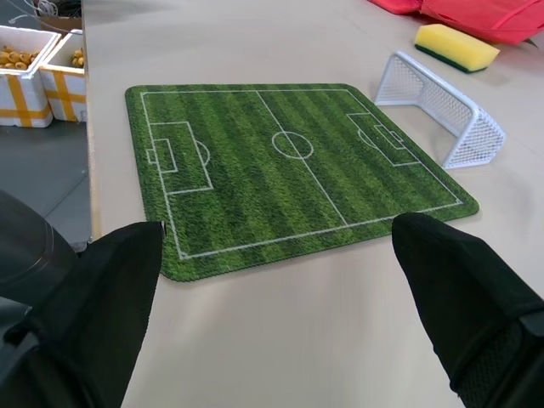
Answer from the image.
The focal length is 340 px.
### How far off is the goal at [439, 105] from whoever took this picture?
around 327 millimeters

### Identify whichever of the spot at pixel [388, 202] and the spot at pixel [398, 114] lies farther from the camera.
the spot at pixel [398, 114]

### Is the spot at pixel [124, 161] or is the spot at pixel [140, 42] the farther one from the camera?
the spot at pixel [140, 42]

### What depth would a depth sensor at the camera report for the mat at [280, 161]?
around 238 millimeters

### What's the range from the camera to the spot at pixel [138, 301]?
around 80 millimeters

### Of the spot at pixel [298, 376] and the spot at pixel [311, 286], which has the smaller depth?
the spot at pixel [298, 376]

